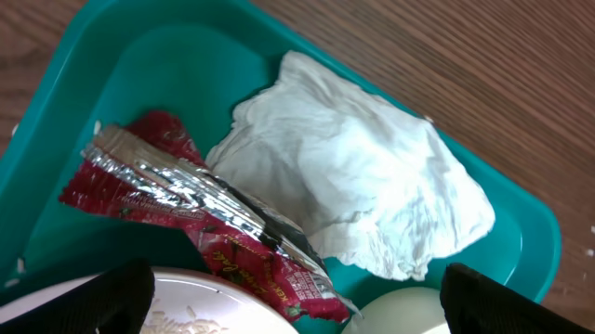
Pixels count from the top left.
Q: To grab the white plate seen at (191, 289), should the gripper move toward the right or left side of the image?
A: left
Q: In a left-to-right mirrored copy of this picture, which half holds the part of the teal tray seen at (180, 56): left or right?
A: right
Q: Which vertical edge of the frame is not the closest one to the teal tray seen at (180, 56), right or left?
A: right
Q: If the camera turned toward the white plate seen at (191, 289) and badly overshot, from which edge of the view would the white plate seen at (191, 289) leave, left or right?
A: right
